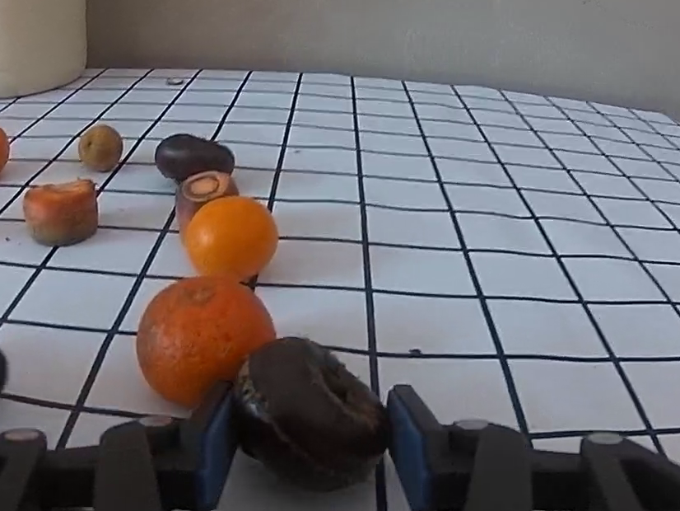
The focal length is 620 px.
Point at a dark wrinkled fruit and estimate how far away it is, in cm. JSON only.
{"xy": [309, 414], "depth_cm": 12.7}
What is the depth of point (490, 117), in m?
0.489
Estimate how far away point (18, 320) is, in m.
0.221
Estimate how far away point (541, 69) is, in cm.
57.9
